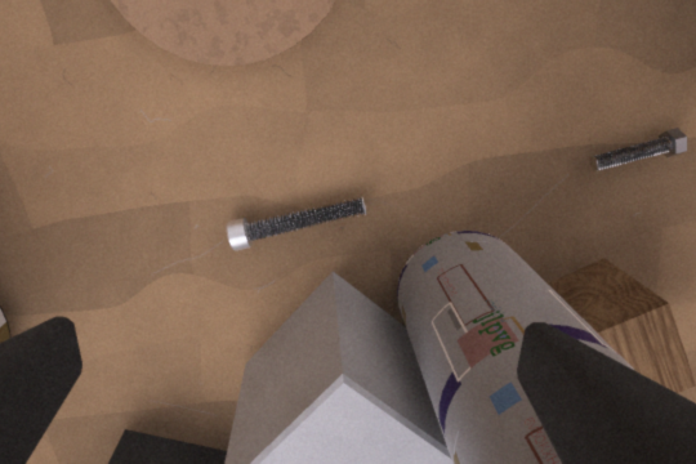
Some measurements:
Aiming the tool tip at point 168,0 without moving forward requires 4.8 cm to the left and 6.7 cm up.
Aiming the tool tip at the block at 337,389 without moving forward requires 1.0 cm to the right and 4.0 cm down.
To be level with the bolt at 288,223, the gripper must still advance 9.9 cm.
Along its own axes, the gripper should go toward the bolt at 645,150 by 12.6 cm to the right and 1.6 cm up.
Ignoring sideways offset, the bolt at 645,150 is ahead of the fingertips along the gripper's pointing direction by 10.3 cm.
Right now, the block at 629,321 is 13.9 cm from the gripper tips.
Counting only the direction the gripper points, point 168,0 is ahead of the jaw tips by 10.7 cm.
Using the gripper's own axes, the move from the fingertips to point 108,9 is 7.1 cm to the left, 6.4 cm up and 11.0 cm forward.
